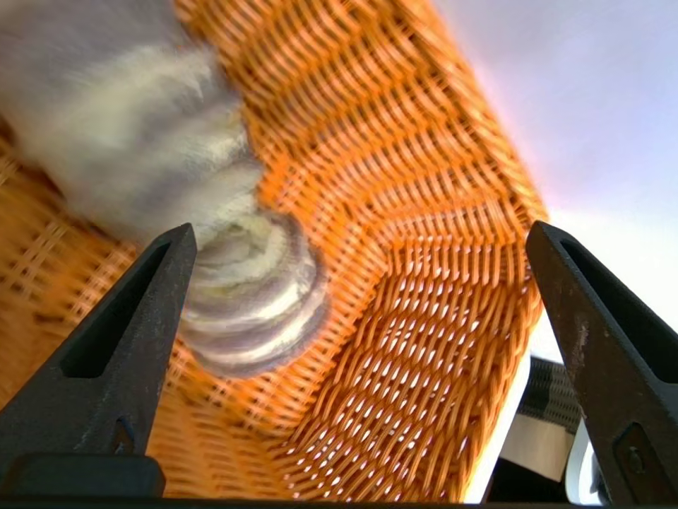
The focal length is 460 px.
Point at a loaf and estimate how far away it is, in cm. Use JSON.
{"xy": [147, 141], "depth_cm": 13.8}
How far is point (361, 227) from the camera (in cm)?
25.3
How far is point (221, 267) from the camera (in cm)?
15.1
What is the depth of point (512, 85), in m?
0.18
